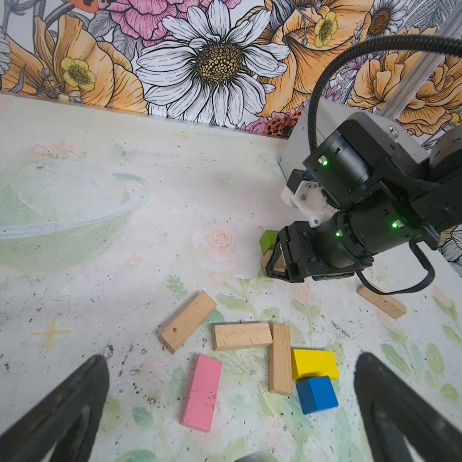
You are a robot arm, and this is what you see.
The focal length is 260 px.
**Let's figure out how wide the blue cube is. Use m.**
Somewhere near 0.04 metres.

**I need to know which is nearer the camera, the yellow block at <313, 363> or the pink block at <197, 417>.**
It's the pink block.

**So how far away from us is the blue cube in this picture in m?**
Roughly 0.29 metres.

